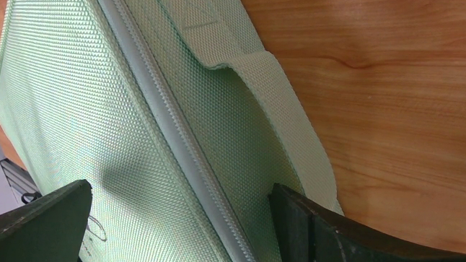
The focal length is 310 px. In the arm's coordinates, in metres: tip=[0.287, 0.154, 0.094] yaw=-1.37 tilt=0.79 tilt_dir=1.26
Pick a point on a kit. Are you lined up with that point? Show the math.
Kit: at (127, 160)
Where the gripper would land if lowered vertically: (179, 188)
Gap right in the image ≈ -0.014 m
Gap up in the image ≈ 0.019 m
Image right, in the arm's axes = (cos(yaw), sin(yaw)) = (cos(-1.37), sin(-1.37)) = (0.199, -0.980)
Image up, in the arm's axes = (-sin(yaw), cos(yaw)) = (0.980, 0.199)
Move = gap right · image right + gap up · image up = -0.014 · (0.199, -0.980) + 0.019 · (0.980, 0.199) = (0.016, 0.018) m
Target = tip + move = (0.287, 0.154) + (0.016, 0.018) = (0.303, 0.172) m
Length of the move = √(0.016² + 0.018²) = 0.024 m
Lined up (within 0.02 m)? 0.024 ≥ 0.02, so no
